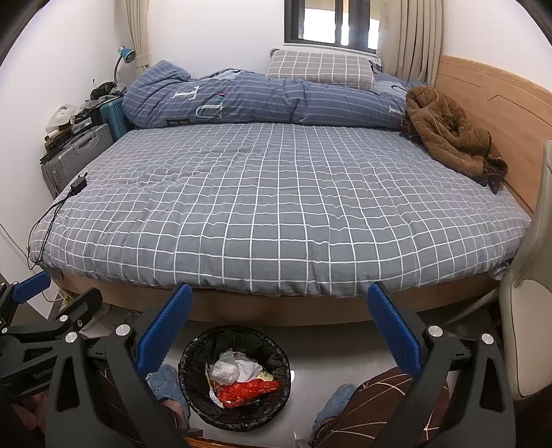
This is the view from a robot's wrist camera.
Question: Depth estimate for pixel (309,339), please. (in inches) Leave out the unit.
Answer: 28.1

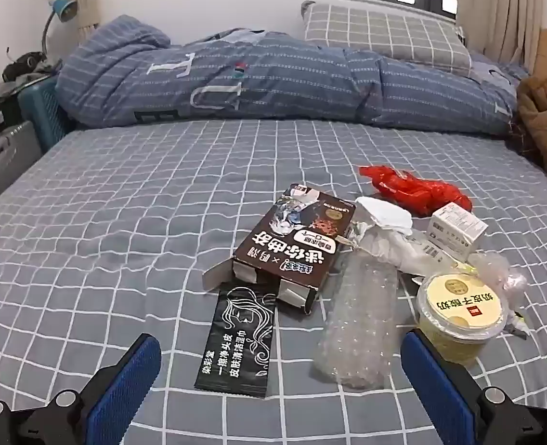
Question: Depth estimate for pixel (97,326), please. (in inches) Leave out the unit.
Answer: 10.3

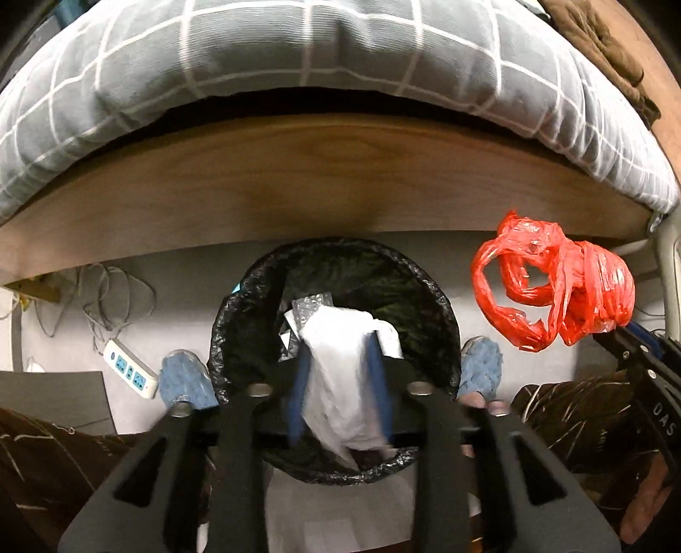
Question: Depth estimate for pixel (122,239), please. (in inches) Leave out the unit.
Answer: 8.6

